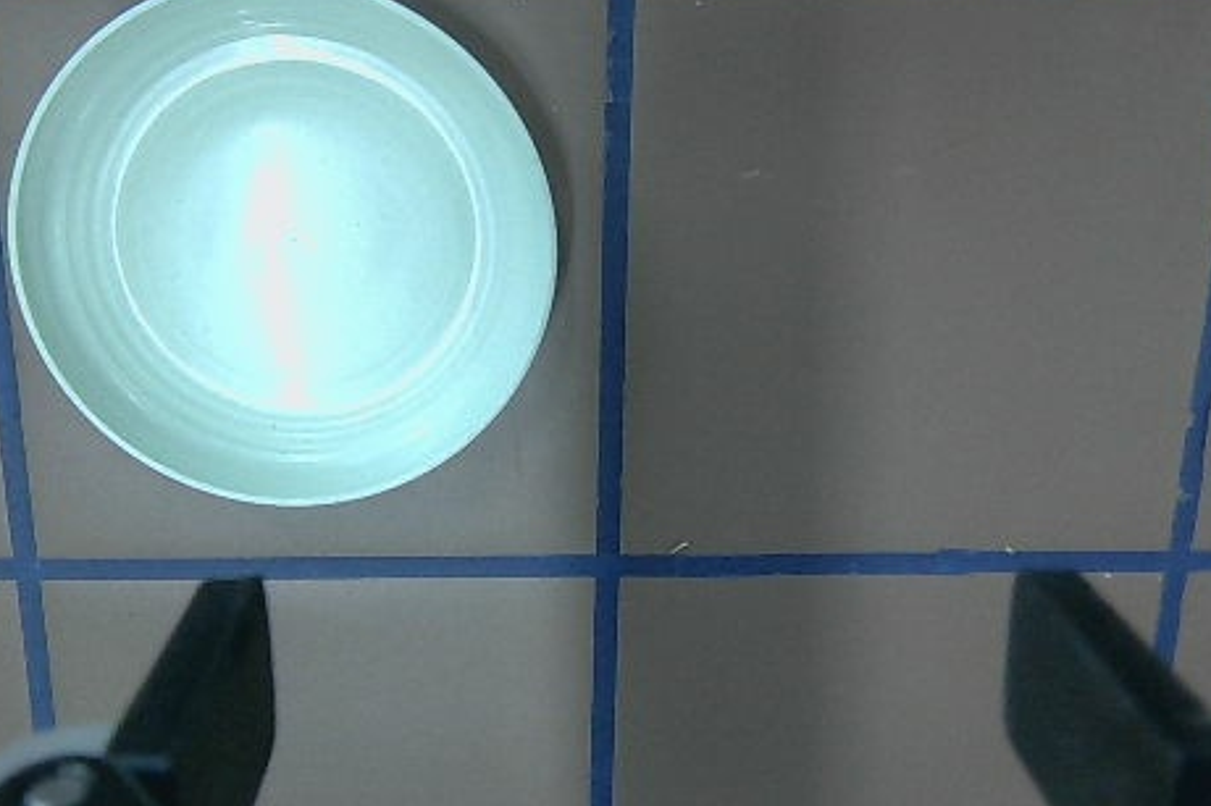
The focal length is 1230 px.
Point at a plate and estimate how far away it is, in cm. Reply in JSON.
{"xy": [285, 227], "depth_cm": 46.4}
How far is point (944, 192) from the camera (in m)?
0.47
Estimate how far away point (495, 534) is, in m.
0.50
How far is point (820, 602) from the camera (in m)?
0.52
